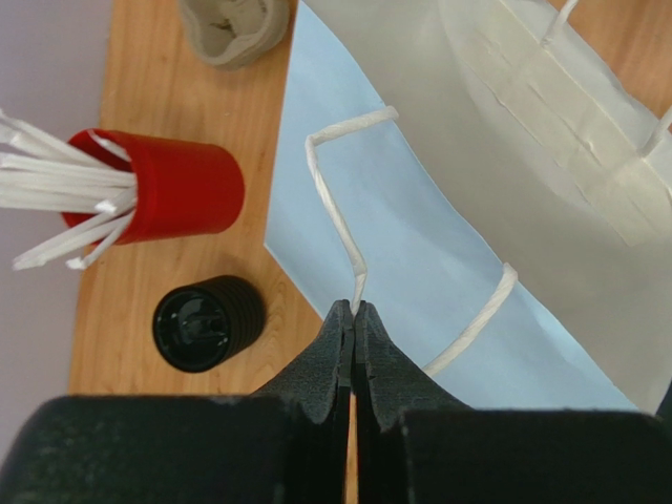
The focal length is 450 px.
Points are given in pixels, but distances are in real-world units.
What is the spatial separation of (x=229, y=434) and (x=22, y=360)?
73.4 centimetres

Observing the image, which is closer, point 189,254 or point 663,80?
point 663,80

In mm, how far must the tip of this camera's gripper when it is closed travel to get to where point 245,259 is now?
406

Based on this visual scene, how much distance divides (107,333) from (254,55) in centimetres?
44.1

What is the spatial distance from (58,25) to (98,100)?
0.308ft

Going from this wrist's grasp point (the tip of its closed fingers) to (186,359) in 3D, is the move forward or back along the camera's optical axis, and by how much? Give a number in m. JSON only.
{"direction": "forward", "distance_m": 0.321}

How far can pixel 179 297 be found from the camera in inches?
18.33

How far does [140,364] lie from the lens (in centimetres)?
63.0

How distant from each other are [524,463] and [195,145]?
50.4cm

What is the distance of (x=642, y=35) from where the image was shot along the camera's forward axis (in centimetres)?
35.3

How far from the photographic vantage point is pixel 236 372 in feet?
1.848

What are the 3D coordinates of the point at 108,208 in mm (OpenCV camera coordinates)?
(-219, -42, 447)

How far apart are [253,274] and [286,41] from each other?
259mm

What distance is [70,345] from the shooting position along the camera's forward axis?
684 mm

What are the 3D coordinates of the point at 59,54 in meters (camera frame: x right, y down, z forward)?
(-0.323, -0.231, 0.543)

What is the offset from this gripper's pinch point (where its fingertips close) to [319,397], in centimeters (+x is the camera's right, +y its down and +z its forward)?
(-0.9, 0.4, -7.6)

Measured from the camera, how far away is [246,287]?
1.675 feet

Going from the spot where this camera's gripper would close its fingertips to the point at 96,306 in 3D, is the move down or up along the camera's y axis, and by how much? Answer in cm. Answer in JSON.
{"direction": "down", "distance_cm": 5.7}

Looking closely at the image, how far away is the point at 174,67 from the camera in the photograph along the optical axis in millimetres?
548

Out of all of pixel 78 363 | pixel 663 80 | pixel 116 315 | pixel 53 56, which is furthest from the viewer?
pixel 78 363

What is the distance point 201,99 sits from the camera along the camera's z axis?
538 mm

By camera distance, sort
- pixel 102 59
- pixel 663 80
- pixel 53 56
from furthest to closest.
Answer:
1. pixel 102 59
2. pixel 53 56
3. pixel 663 80

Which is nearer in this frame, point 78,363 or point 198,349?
point 198,349

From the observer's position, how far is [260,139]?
511 mm

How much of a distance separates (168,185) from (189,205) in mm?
35

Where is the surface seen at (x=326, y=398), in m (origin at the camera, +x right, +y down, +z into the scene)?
(-0.002, 0.024, 0.073)

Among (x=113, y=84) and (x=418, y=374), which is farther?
(x=113, y=84)
